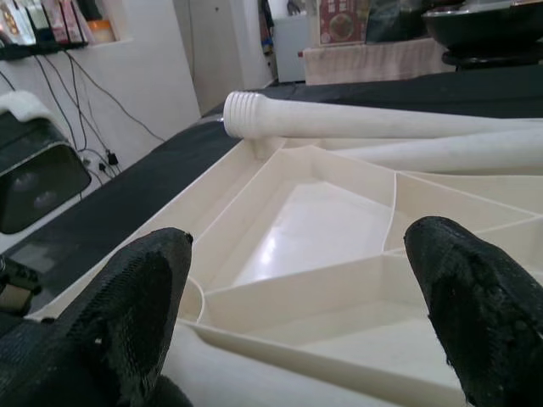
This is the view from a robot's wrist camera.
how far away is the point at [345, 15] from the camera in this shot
Approx. 1161 millimetres.

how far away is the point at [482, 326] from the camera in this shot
Approx. 66 millimetres.

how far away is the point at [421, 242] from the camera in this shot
Approx. 93 millimetres.

